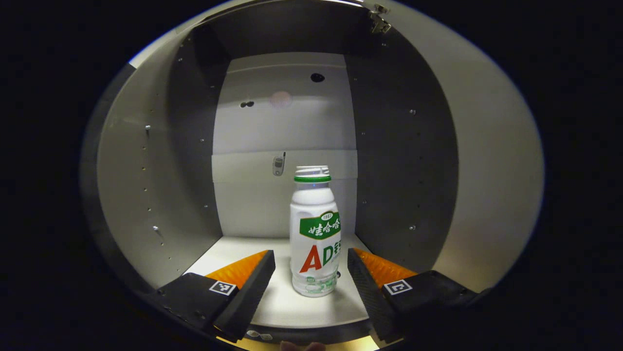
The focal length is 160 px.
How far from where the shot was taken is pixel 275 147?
351mm

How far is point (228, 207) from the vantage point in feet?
1.141

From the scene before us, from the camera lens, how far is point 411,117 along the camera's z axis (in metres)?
0.152

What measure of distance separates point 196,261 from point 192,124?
1.043 feet

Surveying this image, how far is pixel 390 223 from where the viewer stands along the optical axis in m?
0.214

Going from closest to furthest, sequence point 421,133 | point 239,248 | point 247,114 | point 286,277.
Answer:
point 421,133 < point 286,277 < point 239,248 < point 247,114

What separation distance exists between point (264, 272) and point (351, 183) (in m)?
0.309

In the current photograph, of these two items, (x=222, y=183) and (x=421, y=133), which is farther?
(x=222, y=183)

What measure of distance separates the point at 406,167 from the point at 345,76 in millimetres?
364

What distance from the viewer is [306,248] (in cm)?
14.8

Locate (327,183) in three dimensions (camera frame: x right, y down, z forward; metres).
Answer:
(0.017, 0.007, 0.158)

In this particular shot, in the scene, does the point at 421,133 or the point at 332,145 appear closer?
the point at 421,133

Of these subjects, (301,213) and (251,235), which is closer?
(301,213)

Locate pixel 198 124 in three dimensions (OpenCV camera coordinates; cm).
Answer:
(-24.6, -13.0, 25.6)

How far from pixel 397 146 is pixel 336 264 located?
0.652ft

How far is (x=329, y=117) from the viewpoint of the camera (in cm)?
36.0

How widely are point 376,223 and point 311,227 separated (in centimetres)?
17.4

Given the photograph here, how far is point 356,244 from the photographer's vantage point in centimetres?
31.8

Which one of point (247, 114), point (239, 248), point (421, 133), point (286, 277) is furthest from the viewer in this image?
point (247, 114)

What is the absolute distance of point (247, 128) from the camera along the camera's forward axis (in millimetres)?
340

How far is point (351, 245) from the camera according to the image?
12.50 inches

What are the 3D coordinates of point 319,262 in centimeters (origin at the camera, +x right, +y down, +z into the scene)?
(0.9, 10.6, 14.8)

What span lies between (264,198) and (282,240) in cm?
13.0
